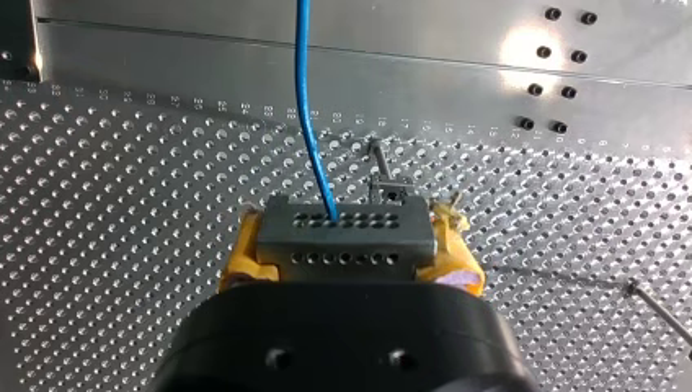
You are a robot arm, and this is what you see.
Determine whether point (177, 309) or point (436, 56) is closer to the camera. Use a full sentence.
Checking point (177, 309) against point (436, 56), the one with less depth is point (436, 56).
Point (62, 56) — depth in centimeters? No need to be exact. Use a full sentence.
Point (62, 56) lies at roughly 43 centimeters from the camera.
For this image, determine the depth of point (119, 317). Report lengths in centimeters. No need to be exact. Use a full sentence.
Point (119, 317) has a depth from the camera of 52 centimeters.
